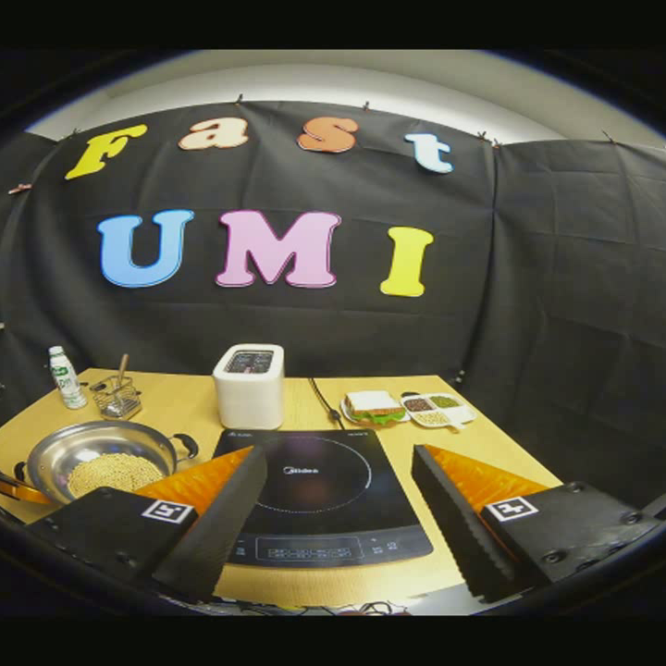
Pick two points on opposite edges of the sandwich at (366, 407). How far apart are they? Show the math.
True span ≈ 12.2 cm
Opposite edges: (344, 407), (402, 407)
Span in pixels = 402 − 344 = 58 px
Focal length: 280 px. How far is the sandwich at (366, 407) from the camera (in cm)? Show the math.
Distance = focal length × true span ÷ span in pixels = 280 × 12.2 ÷ 58 = 58.9 cm
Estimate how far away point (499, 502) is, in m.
0.069
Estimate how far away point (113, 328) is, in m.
0.734
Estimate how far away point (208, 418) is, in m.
0.569
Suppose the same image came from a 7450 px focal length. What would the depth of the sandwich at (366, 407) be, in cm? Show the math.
Distance = focal length × true span ÷ span in pixels = 7450 × 12.2 ÷ 58 = 1567.1 cm
